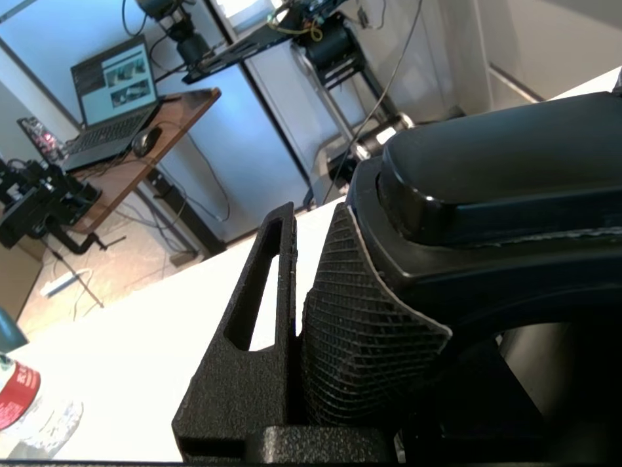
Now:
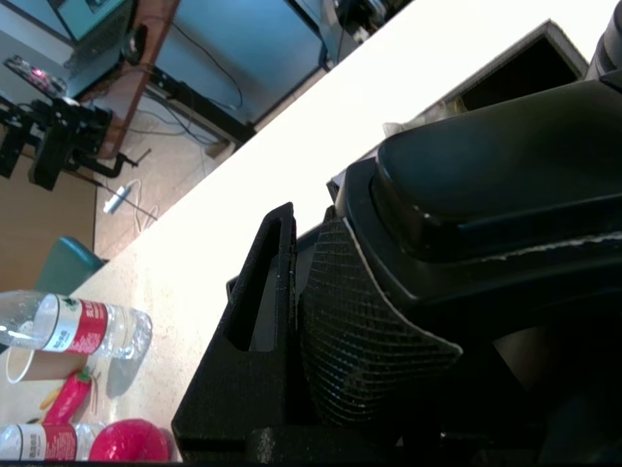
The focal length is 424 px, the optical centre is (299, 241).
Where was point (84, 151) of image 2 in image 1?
[60, 219]
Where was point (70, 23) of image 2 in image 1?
[88, 110]
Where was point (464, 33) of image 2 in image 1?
hidden
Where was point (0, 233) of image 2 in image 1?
out of view
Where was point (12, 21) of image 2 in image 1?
[32, 95]
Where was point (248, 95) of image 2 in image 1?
[233, 213]
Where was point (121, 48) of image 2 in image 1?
[131, 141]
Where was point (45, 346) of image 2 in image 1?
out of view
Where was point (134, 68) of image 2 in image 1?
[138, 159]
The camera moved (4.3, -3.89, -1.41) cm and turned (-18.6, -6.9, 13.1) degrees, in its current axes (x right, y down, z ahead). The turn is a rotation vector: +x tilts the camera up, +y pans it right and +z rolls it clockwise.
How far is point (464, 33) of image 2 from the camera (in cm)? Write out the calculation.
In image 1: hidden, so can't triangulate
Depth ~ 38.3 cm
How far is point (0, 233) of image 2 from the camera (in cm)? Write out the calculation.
In image 1: out of view, so can't triangulate
Depth ~ 222.7 cm
